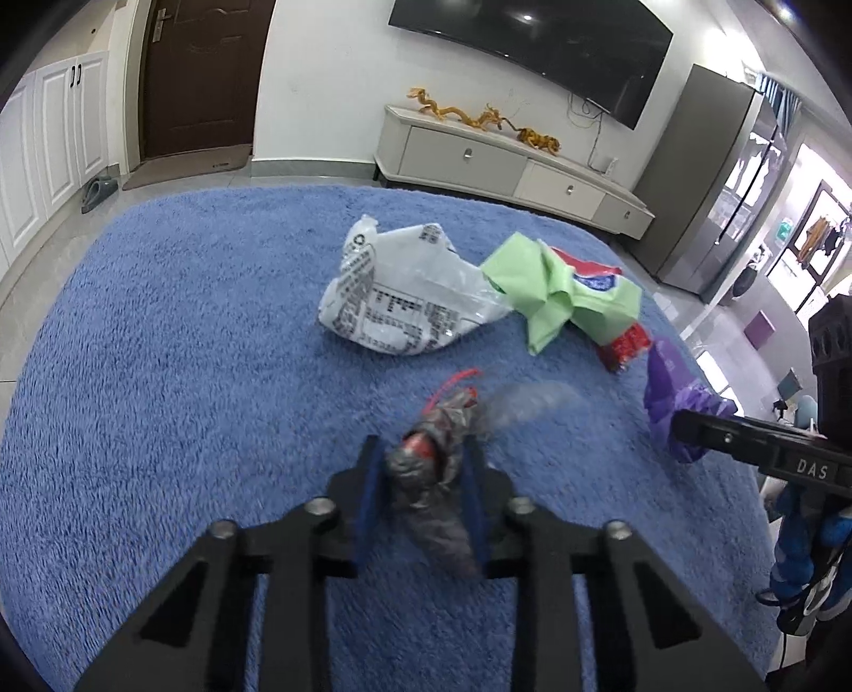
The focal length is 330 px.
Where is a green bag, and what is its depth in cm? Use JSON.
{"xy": [554, 289], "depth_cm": 17.5}
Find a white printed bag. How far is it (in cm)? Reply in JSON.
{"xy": [388, 299], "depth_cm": 16.1}
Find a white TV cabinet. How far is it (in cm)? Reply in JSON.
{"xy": [505, 162], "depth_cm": 127.7}
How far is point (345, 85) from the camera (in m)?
1.058
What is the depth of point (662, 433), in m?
0.156
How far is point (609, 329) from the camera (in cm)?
18.4
